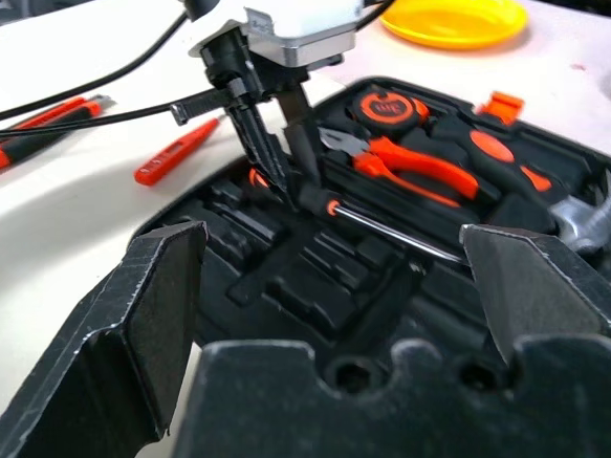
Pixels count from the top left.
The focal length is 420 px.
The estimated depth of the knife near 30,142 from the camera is 36 centimetres.
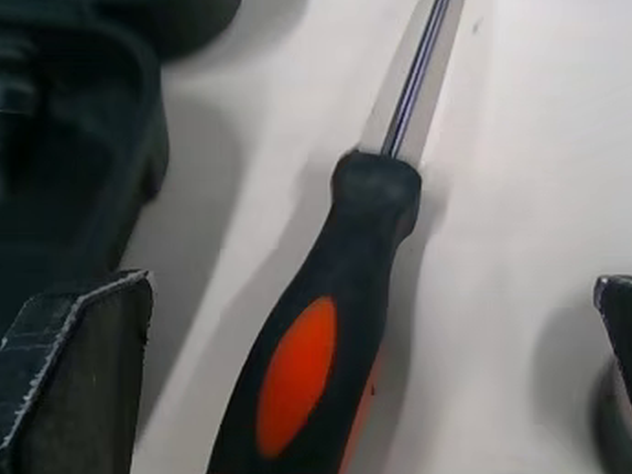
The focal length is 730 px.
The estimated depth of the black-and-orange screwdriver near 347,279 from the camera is 15 centimetres.
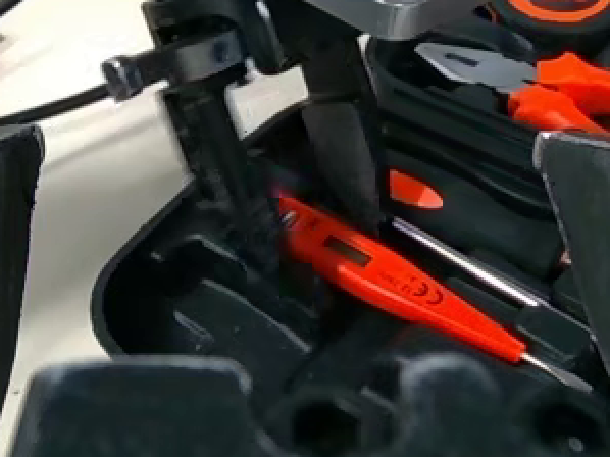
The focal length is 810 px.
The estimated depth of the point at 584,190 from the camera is 10 centimetres.
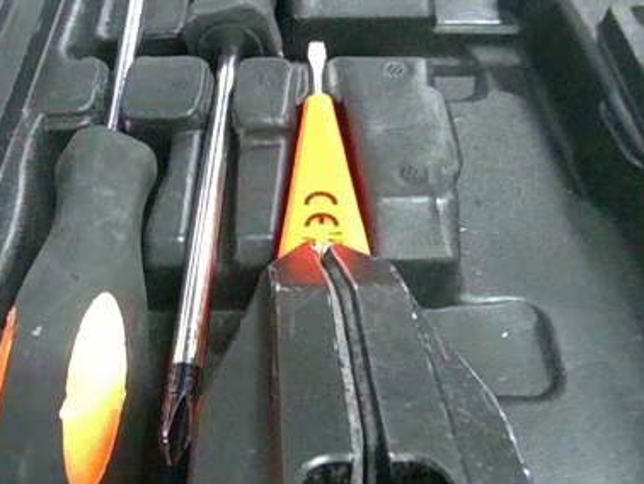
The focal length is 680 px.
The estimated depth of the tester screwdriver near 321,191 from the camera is 11 centimetres.
